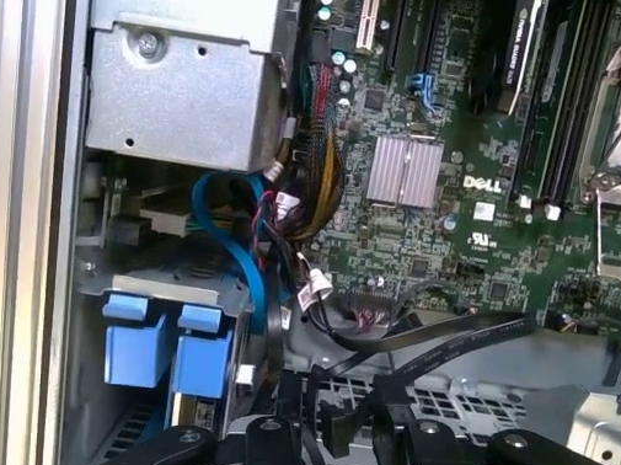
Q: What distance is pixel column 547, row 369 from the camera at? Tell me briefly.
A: 0.363 metres.
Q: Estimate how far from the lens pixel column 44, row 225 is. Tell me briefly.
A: Depth: 0.178 metres.
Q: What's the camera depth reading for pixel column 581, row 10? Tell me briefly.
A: Its depth is about 0.285 metres.
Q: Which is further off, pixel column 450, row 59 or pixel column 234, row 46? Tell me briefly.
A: pixel column 450, row 59
